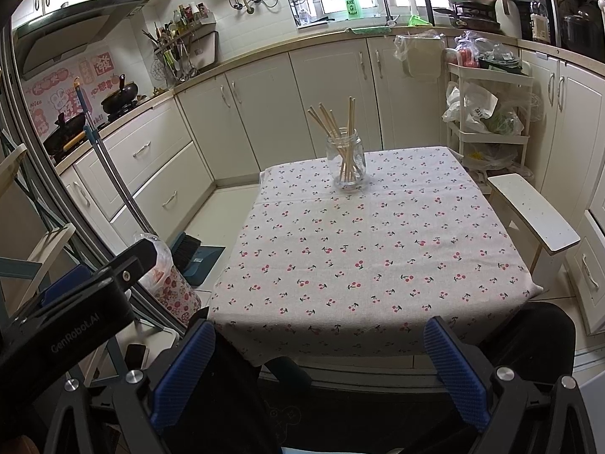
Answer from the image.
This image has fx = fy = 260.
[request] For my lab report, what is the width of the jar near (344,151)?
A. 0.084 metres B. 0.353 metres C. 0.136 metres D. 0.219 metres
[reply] A. 0.084 metres
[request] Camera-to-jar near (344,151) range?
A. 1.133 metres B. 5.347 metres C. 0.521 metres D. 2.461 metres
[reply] C. 0.521 metres
